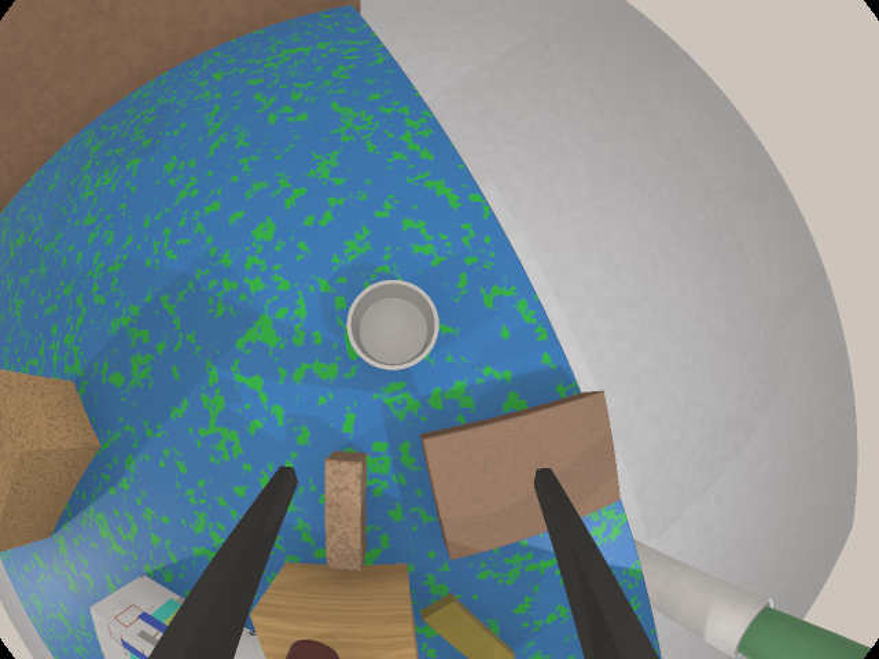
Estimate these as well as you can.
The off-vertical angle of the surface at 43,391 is 0°.
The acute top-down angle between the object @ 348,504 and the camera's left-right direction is 88°.
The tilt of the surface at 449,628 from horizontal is 0°.
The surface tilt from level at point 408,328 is 0°.
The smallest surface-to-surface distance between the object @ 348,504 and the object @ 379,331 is 49 mm.
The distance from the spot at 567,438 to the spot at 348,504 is 123 mm.
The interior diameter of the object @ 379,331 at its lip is 45 mm.
